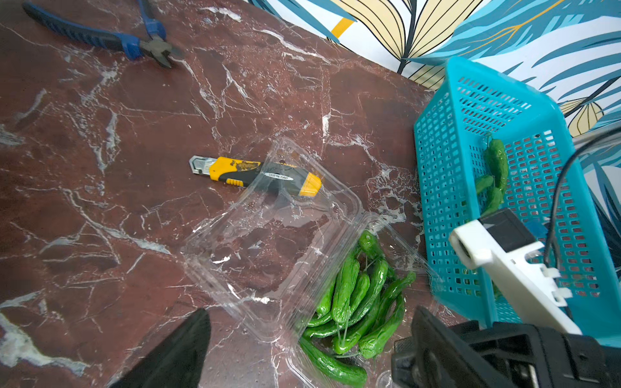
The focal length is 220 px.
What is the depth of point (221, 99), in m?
0.292
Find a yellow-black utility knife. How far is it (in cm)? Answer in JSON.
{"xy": [234, 171], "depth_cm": 25.5}
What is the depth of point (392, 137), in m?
0.377
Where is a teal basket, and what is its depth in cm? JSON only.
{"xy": [482, 102], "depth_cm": 36.8}
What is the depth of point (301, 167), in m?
0.301
